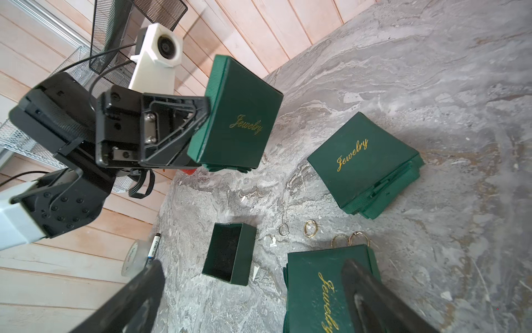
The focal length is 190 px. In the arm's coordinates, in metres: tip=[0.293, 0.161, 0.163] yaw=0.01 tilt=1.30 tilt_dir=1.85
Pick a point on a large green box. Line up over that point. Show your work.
Large green box: at (316, 303)
Going straight down, the gripper lands at: (367, 305)
Error right in the picture ≈ -0.031 m
Error up in the picture ≈ -0.001 m
Picture right, in the arm's axes = (cos(yaw), sin(yaw)) = (cos(0.01), sin(0.01)) = (1.000, 0.010)
Picture up, in the arm's axes = (-sin(yaw), cos(yaw)) = (-0.010, 1.000)
Move = error right × picture right + error up × picture up = -0.031 × (1.000, 0.010) + (-0.001) × (-0.010, 1.000) = (-0.031, -0.001) m
Goal = tip + move = (0.293, 0.161) + (-0.031, -0.001) = (0.262, 0.160) m
Length of the move = √((-0.031)² + (-0.001)²) = 0.031 m
Already lined up (within 0.02 m)? 0.031 ≥ 0.02, so no
